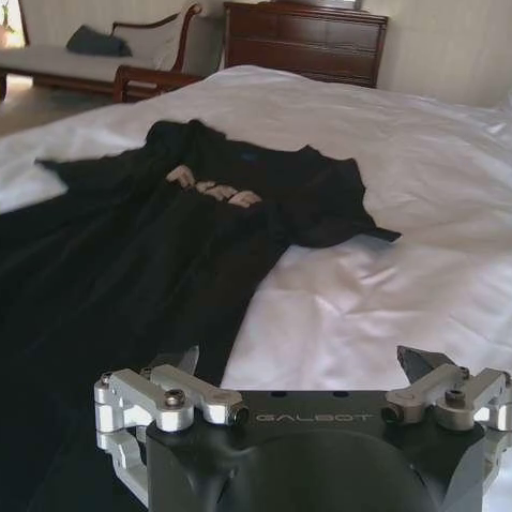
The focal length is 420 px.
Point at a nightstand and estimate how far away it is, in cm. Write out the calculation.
Location: (328, 45)
Edge pixels: (226, 30), (382, 51)
Apparent size = √((382 - 226)² + (51 - 30)²) = 157 px
Physical size ≈ 113.0 cm
Depth = focal length · physical size / apparent size = 420 · 113.0 / 157 = 302.3 cm
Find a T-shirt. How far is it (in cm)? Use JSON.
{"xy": [145, 262], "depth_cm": 42.9}
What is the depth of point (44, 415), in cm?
27.8
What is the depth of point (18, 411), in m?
0.279
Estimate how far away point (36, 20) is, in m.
3.818
